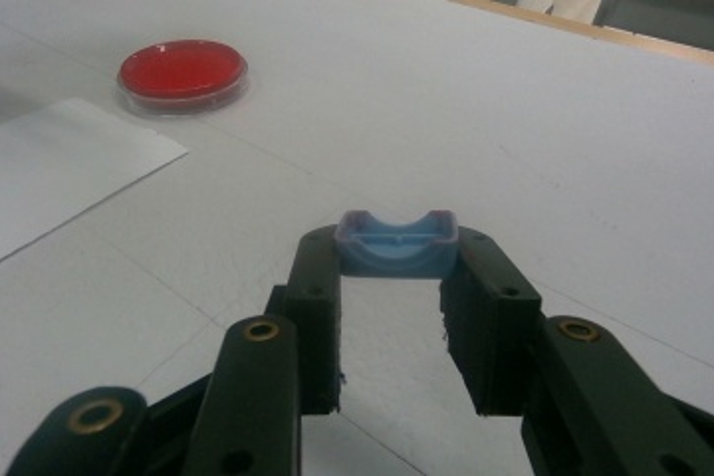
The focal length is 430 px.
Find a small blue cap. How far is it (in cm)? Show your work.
Location: (395, 244)
Edge pixels: (338, 244), (457, 244)
Span in pixels = 457 - 338 = 119 px
Real span ≈ 2.2 cm
Distance from the camera = focal length · real span / span in pixels = 430 · 2.2 / 119 = 7.9 cm
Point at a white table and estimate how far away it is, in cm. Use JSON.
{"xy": [550, 129], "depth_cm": 26.3}
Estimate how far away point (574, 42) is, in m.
0.363
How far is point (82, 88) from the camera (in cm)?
27.8
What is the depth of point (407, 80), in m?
0.302
